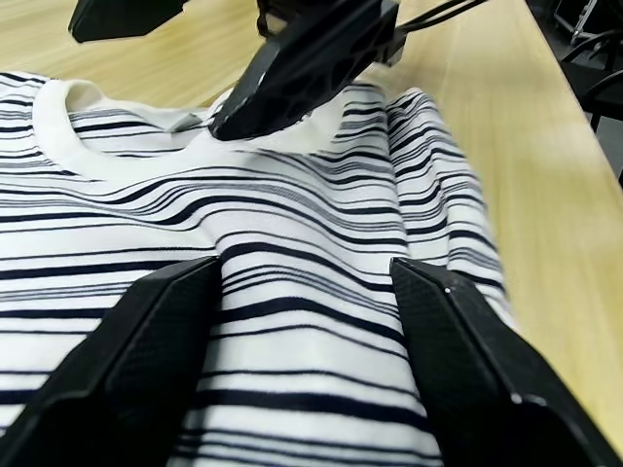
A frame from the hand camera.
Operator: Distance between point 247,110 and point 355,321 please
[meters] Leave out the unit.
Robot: 0.082
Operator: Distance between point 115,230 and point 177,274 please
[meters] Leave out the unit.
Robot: 0.054
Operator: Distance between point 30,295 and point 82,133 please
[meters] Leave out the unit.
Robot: 0.105
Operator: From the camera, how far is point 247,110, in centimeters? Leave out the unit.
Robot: 10.5
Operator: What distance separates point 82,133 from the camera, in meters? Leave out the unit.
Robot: 0.153
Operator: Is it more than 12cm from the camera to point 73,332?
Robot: Nope.
